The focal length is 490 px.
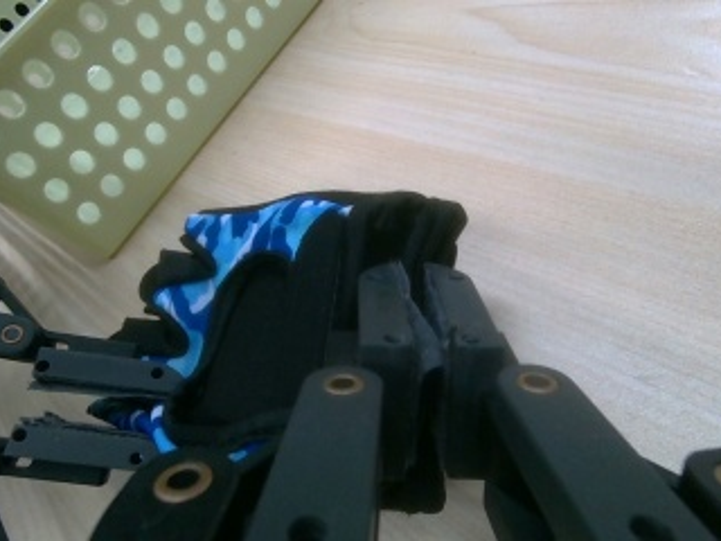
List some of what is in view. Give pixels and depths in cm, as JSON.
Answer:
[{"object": "glove", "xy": [260, 240], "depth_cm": 13.2}]

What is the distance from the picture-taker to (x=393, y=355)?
0.072m

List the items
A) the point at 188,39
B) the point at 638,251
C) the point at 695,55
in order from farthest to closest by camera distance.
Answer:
the point at 188,39 → the point at 695,55 → the point at 638,251

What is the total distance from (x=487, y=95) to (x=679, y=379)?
0.372 ft

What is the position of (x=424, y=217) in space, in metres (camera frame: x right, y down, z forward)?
(0.013, -0.010, 0.095)

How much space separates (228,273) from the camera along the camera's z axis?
0.135 metres

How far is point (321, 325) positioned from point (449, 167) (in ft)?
0.300

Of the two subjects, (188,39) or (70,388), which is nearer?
(70,388)

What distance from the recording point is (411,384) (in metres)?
0.073

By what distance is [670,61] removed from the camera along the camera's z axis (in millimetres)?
148

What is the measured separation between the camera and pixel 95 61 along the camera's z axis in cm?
18.9

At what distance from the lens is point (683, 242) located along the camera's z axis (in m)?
0.119

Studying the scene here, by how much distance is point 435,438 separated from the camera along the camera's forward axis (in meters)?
0.078

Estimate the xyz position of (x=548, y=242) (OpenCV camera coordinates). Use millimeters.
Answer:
(52, -8, 135)

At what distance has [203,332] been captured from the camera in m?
0.141

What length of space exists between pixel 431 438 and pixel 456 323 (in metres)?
0.020

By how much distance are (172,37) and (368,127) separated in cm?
9.5

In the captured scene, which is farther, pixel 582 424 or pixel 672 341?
pixel 672 341
